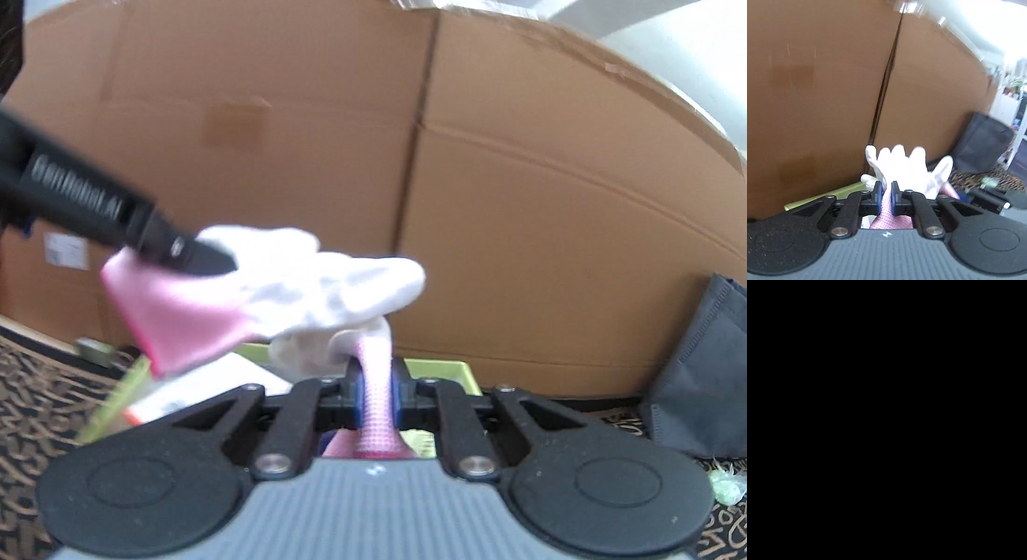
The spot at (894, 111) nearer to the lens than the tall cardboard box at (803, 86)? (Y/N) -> N
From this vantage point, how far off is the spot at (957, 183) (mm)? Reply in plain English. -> 487 millimetres, roughly.
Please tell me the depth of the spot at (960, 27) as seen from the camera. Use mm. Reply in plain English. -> The camera is 1455 millimetres from the spot at (960, 27).
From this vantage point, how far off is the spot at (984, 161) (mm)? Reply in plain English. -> It's about 567 millimetres away.
